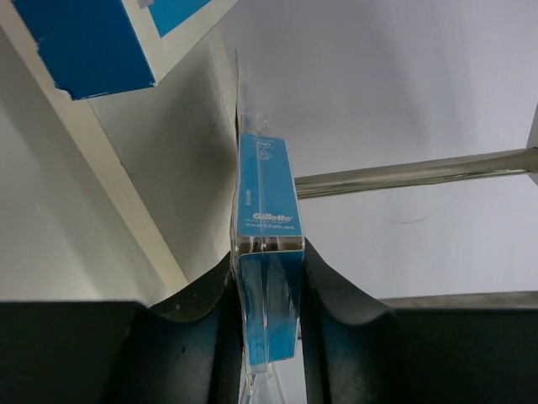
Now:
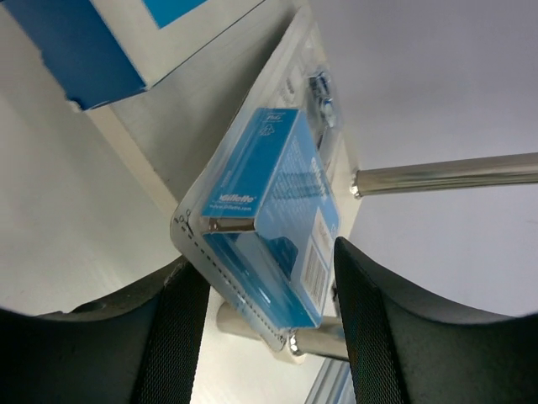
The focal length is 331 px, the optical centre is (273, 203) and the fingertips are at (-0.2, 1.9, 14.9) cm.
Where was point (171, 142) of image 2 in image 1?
[132, 140]
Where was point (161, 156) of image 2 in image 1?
[125, 152]
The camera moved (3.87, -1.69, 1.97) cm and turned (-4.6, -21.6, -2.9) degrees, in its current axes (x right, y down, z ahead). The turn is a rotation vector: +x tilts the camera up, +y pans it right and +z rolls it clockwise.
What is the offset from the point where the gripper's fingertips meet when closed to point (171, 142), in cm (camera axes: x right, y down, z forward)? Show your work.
Match in image 1: (132, 140)
Lens distortion: small
Corrected for the turn = (132, 140) rotated by (4.6, 21.6, 2.9) degrees = (267, 114)
Parallax in x = 267 − 171 = 96 px
Pixels from centre = 267 − 273 = -6 px
Depth = (focal length × move right − pixels from centre × move ahead) ÷ parallax = (331 × 3.87 − (-6) × 1.97) ÷ 96 = (1280.97 − (-11.82)) ÷ 96 = 1292.79 ÷ 96 = 13.5 cm
Right of the camera = (x − centre x) × depth ÷ focal length = (171 − 273) × 13.5 ÷ 331 = -4.2 cm
Down from the camera = (y − centre y) × depth ÷ focal length = (142 − 203) × 13.5 ÷ 331 = -2.5 cm
From the fingertips = (right, down, depth) − fingertips = (-4.2, -2.5, 13.5) − (-0.2, 1.9, 14.9) = (-4.0, -4.4, -1.4) cm
Would closing now pinch that exact spot? no
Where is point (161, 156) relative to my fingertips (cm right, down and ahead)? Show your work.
Match in image 1: (125, 152)
Lens distortion: small
Corrected for the turn = (125, 152) rotated by (4.6, 21.6, 2.9) degrees = (261, 126)
Parallax in x = 261 − 161 = 100 px
Pixels from centre = 261 − 273 = -12 px
Depth = (focal length × move right − pixels from centre × move ahead) ÷ parallax = (331 × 3.87 − (-12) × 1.97) ÷ 100 = (1280.97 − (-23.64)) ÷ 100 = 1304.61 ÷ 100 = 13.0 cm
Right of the camera = (x − centre x) × depth ÷ focal length = (161 − 273) × 13.0 ÷ 331 = -4.4 cm
Down from the camera = (y − centre y) × depth ÷ focal length = (156 − 203) × 13.0 ÷ 331 = -1.8 cm
From the fingertips = (right, down, depth) − fingertips = (-4.4, -1.8, 13.0) − (-0.2, 1.9, 14.9) = (-4.2, -3.7, -1.9) cm
Would closing now pinch that exact spot? no
